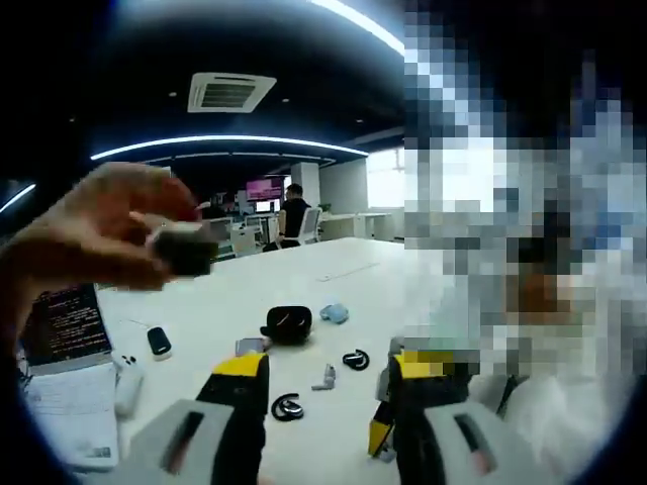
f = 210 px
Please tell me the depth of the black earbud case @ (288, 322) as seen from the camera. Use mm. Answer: 397 mm.
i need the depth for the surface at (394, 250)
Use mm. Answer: 1073 mm.
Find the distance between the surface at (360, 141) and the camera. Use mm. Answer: 4603 mm.
